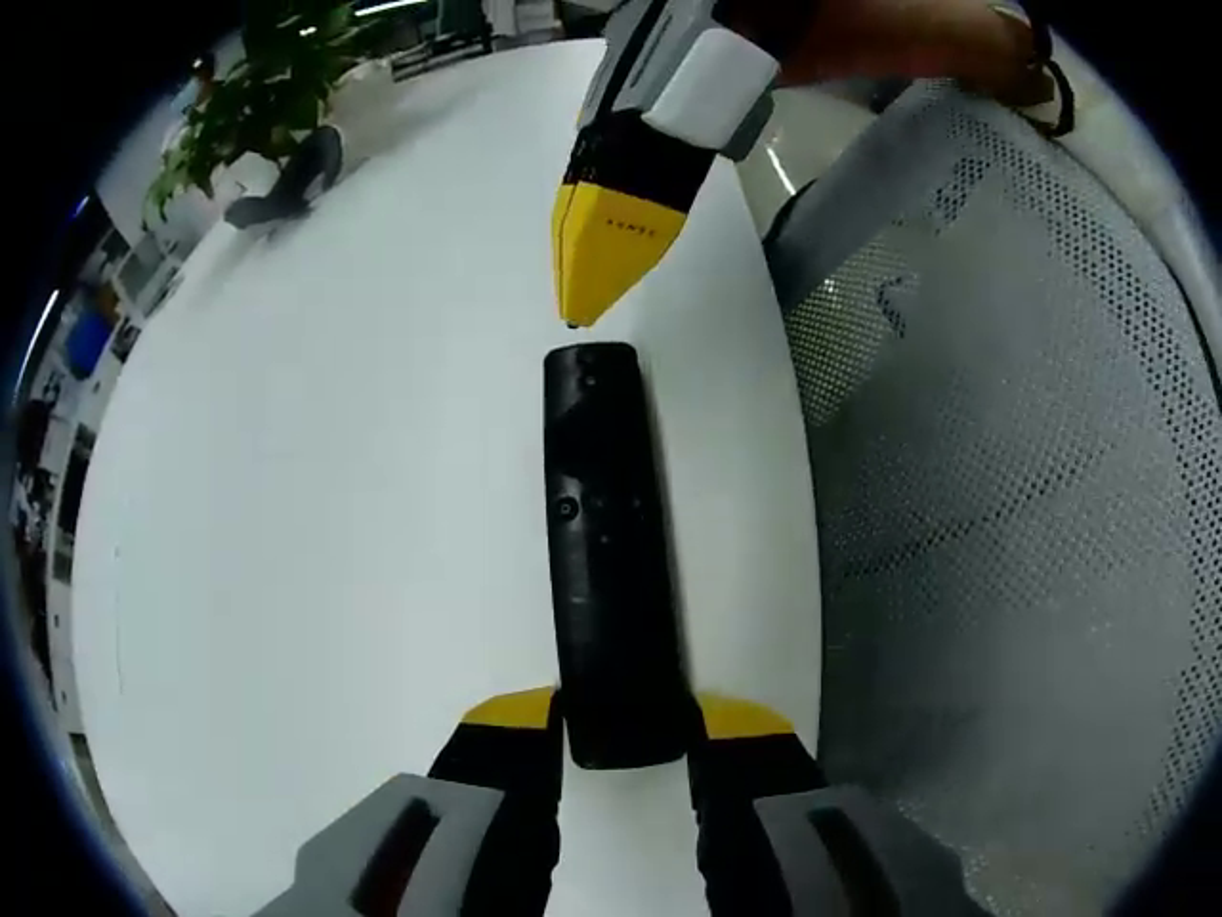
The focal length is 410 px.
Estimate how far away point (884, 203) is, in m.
0.117
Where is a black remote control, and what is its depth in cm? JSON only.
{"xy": [625, 696], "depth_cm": 10.4}
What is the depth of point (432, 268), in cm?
19.3
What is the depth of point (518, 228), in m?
0.200
